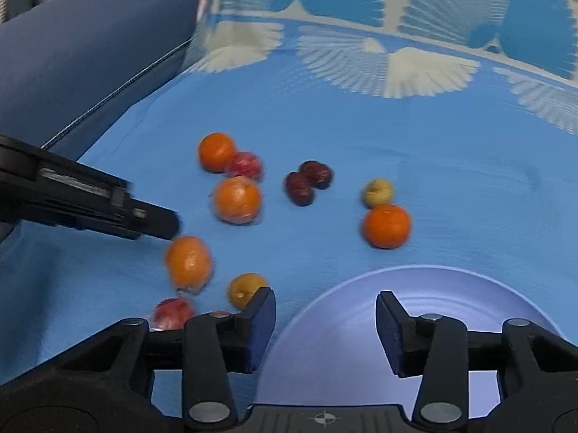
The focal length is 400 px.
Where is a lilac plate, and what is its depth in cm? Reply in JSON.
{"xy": [328, 358], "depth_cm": 23.5}
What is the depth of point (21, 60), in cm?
29.9
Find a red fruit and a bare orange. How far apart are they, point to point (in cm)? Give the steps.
Red fruit: pixel (246, 164), depth ≈ 34.7 cm
Bare orange: pixel (386, 227), depth ≈ 29.9 cm
Gap across the image ≈ 12.9 cm
Depth gap = 34.7 − 29.9 = 4.8 cm
Distance = √(gap across the image² + depth gap²) = √(12.9² + 4.8²) = 13.8 cm
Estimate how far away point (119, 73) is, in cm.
42.6
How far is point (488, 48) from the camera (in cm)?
50.8
